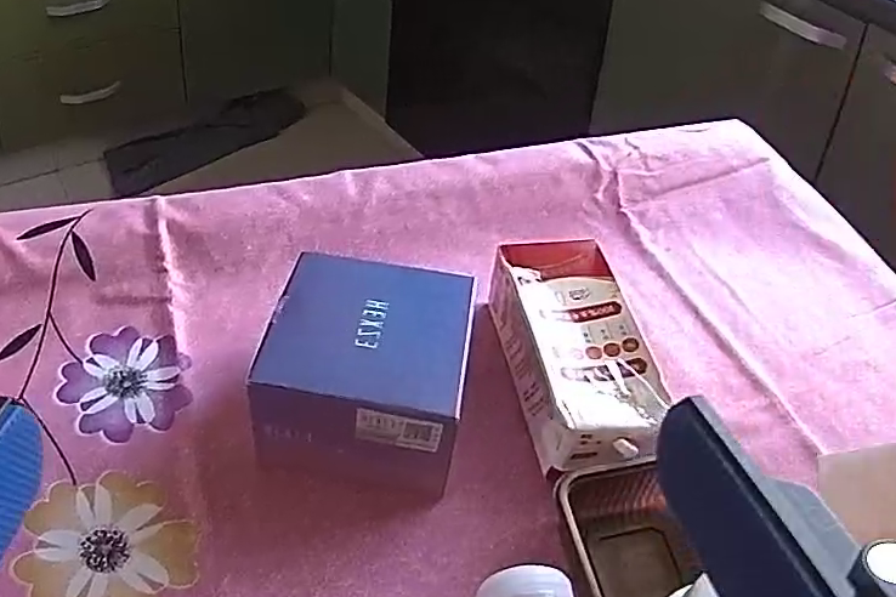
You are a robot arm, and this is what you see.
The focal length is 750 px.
<question>Looking at the blue box at x=364, y=348, how wide is it? No need to be exact.</question>
<answer>76 mm</answer>
<question>what is distance of the blue box at x=364, y=348 to the camera
No need to be exact.</question>
<answer>274 mm</answer>
